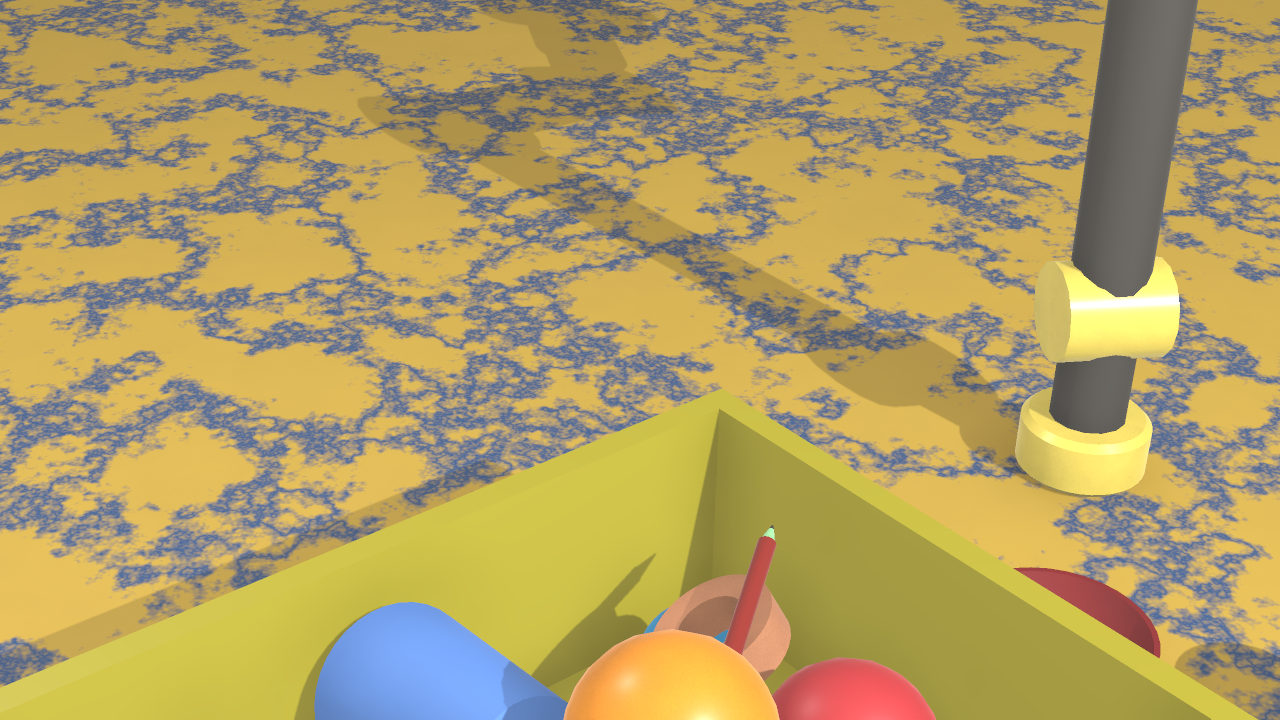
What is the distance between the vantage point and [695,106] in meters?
1.465

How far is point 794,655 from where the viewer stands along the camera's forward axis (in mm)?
817

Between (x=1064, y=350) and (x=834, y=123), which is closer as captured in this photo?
(x=1064, y=350)

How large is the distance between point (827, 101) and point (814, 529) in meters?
0.773

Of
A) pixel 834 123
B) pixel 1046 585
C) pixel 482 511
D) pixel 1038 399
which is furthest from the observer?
pixel 834 123

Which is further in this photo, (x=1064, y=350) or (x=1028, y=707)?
(x=1064, y=350)

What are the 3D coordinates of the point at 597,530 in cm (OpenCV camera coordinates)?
(-2.0, 7.9, 78.3)

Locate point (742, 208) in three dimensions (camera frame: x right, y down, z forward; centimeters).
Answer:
(7.8, -11.5, 128.5)

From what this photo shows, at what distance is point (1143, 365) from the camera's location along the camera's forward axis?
1086mm

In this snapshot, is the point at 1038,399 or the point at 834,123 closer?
the point at 1038,399

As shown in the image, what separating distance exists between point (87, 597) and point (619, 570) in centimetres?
27.9

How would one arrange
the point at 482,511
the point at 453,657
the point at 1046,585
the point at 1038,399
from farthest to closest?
the point at 1038,399 > the point at 1046,585 > the point at 482,511 > the point at 453,657

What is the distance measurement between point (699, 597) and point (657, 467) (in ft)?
0.246

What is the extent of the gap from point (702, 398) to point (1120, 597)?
0.234m

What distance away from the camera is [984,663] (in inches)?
27.93

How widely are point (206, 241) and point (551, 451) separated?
1.237 feet

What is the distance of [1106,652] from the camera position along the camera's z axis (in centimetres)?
65.2

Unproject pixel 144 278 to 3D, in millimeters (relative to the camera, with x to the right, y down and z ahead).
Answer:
(-342, -56, 1172)

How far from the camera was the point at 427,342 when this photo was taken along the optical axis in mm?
1099

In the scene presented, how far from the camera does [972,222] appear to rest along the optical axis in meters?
1.269

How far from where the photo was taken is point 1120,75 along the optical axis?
0.855 meters

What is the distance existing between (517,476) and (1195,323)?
57.9 centimetres

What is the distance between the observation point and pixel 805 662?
0.811 m
